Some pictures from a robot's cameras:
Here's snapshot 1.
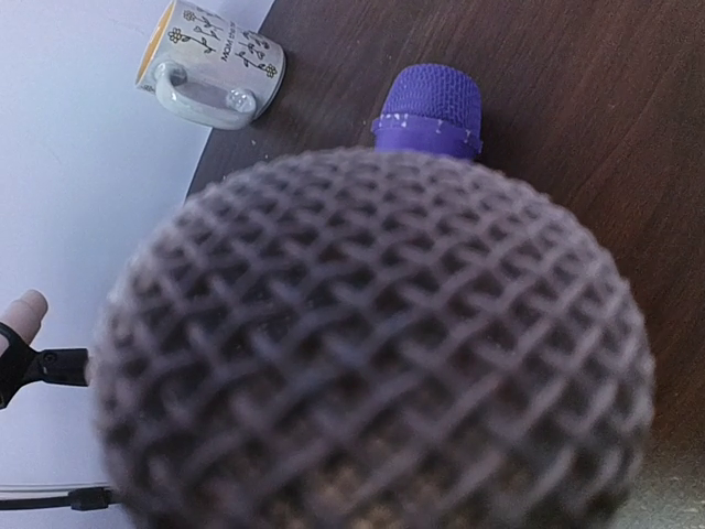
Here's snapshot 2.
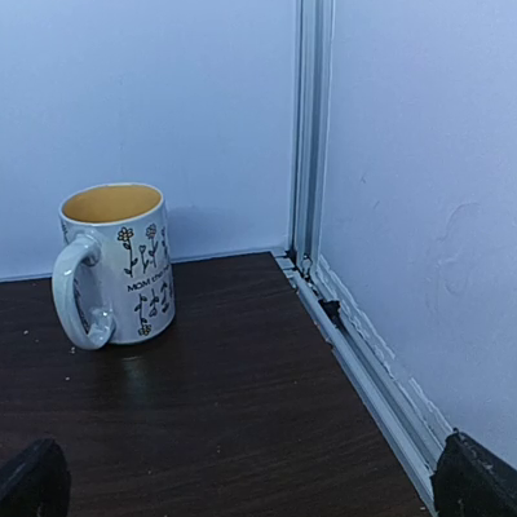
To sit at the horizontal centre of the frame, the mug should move right.
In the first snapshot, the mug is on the left.
